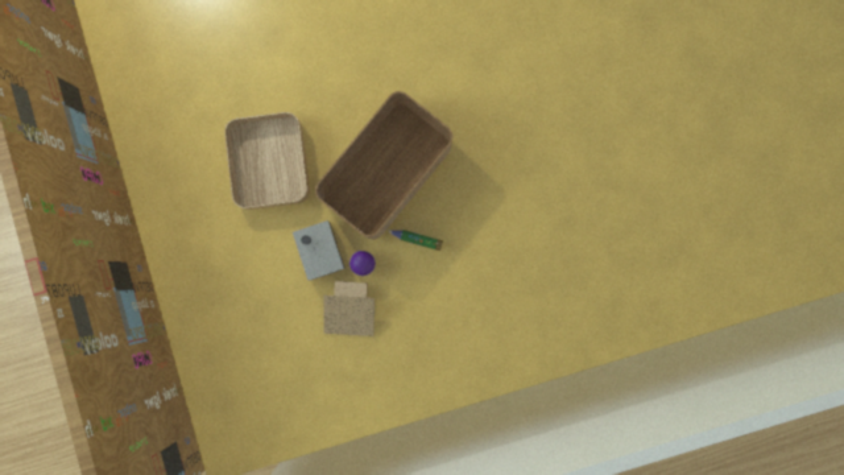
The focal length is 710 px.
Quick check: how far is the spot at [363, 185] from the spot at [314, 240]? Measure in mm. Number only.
126
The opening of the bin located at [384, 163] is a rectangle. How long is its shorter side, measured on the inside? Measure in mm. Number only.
119
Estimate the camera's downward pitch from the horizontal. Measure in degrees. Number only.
87
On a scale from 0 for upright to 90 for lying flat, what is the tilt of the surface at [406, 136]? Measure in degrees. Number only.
90
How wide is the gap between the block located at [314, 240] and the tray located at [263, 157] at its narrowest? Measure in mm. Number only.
46
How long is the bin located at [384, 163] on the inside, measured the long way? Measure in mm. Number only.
214
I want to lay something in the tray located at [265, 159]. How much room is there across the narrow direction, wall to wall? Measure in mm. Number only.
122
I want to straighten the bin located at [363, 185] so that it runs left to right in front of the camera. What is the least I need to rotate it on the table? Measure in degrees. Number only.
51
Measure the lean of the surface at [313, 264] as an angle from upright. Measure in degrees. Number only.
89
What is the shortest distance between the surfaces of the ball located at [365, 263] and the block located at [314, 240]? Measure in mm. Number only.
10
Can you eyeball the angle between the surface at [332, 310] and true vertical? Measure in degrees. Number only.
65
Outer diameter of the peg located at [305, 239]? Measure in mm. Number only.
16
